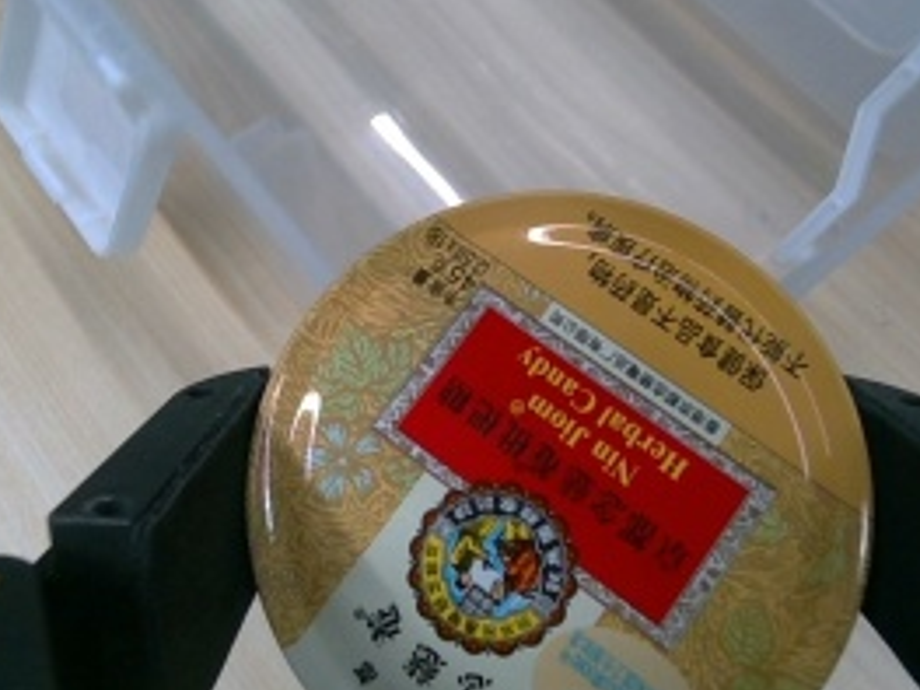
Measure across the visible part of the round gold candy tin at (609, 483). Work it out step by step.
Real size ~ 5.9 cm
Edges: (253, 483), (869, 483)
Size in the image = 869 - 253 = 616 px
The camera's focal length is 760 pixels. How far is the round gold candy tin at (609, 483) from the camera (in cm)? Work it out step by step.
Distance = focal length * real size / size in the image = 760 * 5.9 / 616 = 7.3 cm
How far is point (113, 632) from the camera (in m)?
0.063
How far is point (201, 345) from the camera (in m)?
0.253
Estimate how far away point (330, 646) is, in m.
0.071
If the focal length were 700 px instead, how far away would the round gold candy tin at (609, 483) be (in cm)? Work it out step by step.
Distance = focal length * real size / size in the image = 700 * 5.9 / 616 = 6.7 cm
